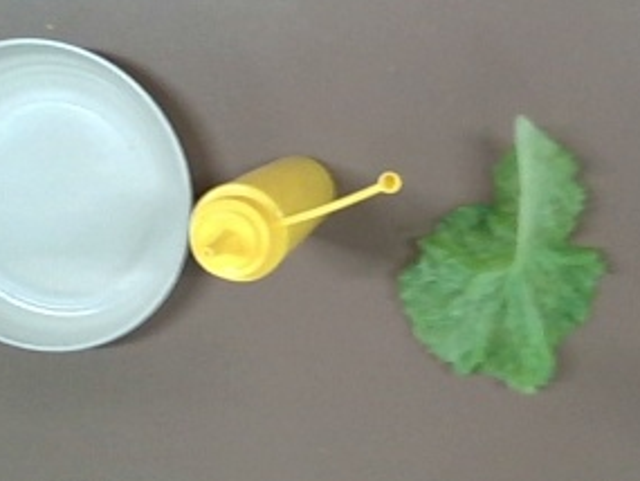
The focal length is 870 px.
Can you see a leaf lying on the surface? Yes, there is a leaf on the right side of the view.
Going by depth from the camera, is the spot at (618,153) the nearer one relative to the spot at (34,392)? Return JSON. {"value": true}
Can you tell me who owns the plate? I can't tell from the photo.
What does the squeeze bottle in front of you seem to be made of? It seems to be made of plastic.
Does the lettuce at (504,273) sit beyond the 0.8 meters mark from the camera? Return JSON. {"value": false}
